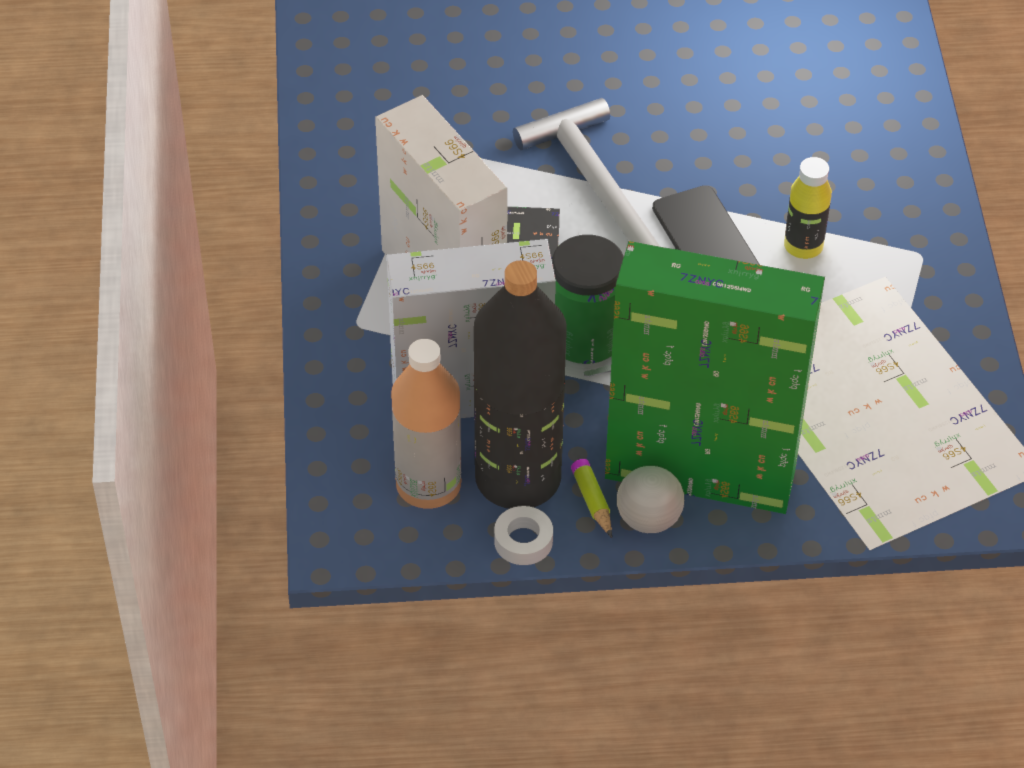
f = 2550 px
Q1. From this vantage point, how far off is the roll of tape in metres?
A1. 2.51 m

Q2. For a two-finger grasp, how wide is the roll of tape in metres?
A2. 0.06 m

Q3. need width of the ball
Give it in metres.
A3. 0.06 m

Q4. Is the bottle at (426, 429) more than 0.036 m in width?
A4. yes

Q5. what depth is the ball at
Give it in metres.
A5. 2.50 m

